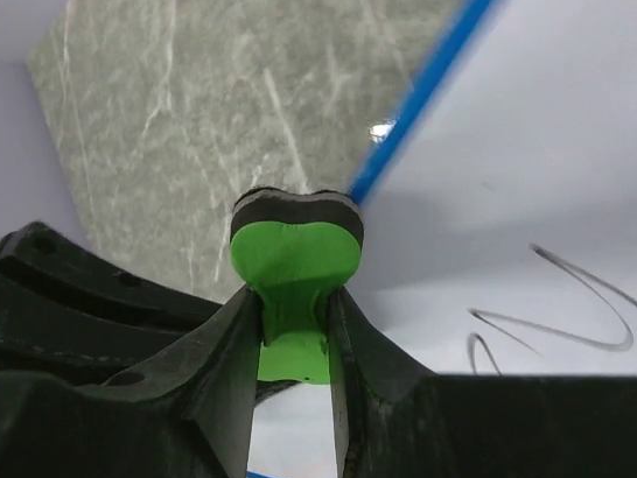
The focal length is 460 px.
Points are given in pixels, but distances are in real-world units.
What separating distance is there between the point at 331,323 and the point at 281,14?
0.878 feet

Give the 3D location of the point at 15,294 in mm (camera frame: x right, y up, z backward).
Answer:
(-100, -18, -148)

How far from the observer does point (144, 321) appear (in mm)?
169

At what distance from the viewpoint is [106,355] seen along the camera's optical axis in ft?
0.50

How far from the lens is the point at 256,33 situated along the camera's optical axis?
339 mm

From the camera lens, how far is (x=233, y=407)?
0.305 feet

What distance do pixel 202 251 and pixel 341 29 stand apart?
27.5 centimetres

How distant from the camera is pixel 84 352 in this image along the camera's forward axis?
14.9cm

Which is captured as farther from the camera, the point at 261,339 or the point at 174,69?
the point at 174,69

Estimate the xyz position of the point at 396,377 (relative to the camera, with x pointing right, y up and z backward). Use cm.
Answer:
(1.3, -2.3, -7.6)

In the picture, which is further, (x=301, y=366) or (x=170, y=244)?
(x=170, y=244)

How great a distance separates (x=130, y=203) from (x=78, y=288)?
423mm

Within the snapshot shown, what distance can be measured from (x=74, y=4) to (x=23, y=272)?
1.566 ft

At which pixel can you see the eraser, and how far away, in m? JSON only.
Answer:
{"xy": [298, 252], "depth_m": 0.119}

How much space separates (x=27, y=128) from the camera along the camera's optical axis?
660 mm

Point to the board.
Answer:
(534, 171)

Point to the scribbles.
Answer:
[557,330]

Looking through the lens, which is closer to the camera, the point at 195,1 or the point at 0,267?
the point at 0,267

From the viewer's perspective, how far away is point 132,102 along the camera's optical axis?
0.48 m

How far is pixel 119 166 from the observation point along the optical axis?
54.3cm
